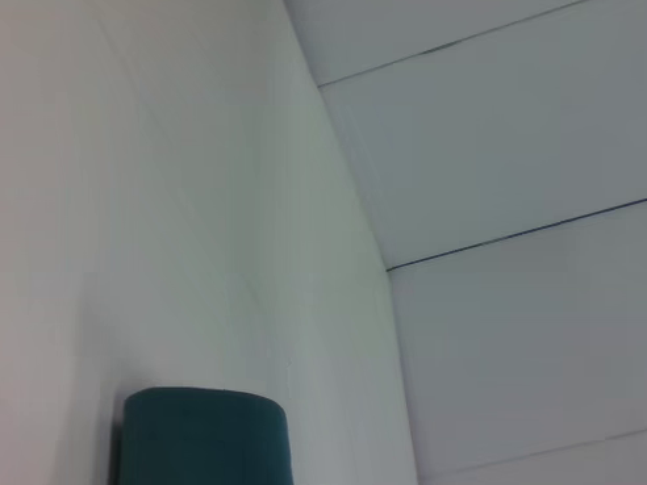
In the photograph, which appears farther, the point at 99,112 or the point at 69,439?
the point at 99,112

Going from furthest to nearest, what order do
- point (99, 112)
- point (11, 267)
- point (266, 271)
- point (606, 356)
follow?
1. point (606, 356)
2. point (266, 271)
3. point (99, 112)
4. point (11, 267)

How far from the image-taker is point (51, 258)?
0.292 meters

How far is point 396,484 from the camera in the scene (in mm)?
895

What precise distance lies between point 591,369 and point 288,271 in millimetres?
605

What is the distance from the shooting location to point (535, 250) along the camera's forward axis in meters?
1.240

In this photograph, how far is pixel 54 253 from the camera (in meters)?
0.295

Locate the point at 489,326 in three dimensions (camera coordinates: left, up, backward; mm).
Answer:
(-244, -124, -1188)

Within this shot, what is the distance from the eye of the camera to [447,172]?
3.882ft

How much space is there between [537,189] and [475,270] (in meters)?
0.154

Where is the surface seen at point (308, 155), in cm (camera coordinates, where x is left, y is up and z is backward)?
(1.7, 9.6, -88.7)

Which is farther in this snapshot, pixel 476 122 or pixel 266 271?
pixel 476 122

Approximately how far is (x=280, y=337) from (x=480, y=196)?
0.707 metres

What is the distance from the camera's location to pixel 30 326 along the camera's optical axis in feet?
0.875

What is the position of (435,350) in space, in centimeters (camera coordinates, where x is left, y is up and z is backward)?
(-16.7, -16.1, -119.5)

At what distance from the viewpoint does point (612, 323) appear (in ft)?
3.683

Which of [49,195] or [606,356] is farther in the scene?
[606,356]

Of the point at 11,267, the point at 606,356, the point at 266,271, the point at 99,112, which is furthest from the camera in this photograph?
the point at 606,356

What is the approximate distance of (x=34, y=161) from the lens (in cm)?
29.9

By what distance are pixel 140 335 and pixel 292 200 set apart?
40.9 centimetres

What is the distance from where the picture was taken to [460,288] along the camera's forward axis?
1.248 m

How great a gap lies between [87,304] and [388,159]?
2.904 feet

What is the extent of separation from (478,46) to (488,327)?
0.407 m
